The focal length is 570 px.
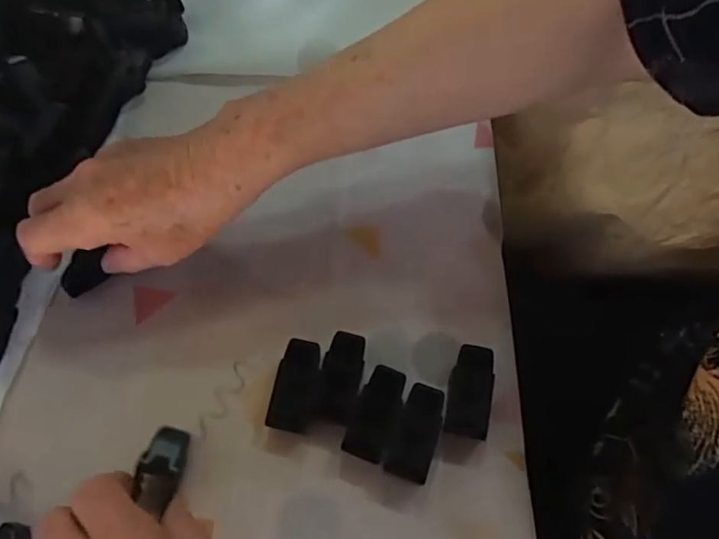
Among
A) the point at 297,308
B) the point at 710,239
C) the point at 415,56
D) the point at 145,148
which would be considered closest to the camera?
the point at 415,56

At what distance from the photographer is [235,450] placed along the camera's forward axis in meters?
0.319

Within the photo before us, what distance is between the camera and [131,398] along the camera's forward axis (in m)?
0.334

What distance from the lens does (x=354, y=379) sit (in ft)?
1.062

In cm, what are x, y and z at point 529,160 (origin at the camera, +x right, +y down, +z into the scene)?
(14.1, -9.1, 47.8)

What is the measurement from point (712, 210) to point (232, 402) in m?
0.332

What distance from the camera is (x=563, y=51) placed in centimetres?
27.6

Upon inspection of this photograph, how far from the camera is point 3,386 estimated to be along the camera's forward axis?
333 millimetres

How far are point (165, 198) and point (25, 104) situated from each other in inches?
6.64

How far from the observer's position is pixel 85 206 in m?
0.290

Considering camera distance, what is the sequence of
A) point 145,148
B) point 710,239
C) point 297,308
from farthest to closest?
point 710,239, point 297,308, point 145,148

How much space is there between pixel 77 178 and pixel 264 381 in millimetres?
154

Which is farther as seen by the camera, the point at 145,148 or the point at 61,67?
the point at 61,67

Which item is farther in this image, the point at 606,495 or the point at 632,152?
the point at 632,152

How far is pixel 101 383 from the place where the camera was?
0.338m

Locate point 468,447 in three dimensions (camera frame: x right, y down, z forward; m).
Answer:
(0.060, 0.099, 0.323)

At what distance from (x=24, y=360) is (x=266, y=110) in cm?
21.5

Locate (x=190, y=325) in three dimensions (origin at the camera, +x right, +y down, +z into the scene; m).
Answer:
(-0.104, 0.034, 0.349)

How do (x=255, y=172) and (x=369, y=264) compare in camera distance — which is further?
(x=369, y=264)

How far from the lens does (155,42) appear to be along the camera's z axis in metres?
0.429

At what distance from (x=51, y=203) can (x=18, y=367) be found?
0.107m

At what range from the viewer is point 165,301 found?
35.3 centimetres

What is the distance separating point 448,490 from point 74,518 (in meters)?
0.186
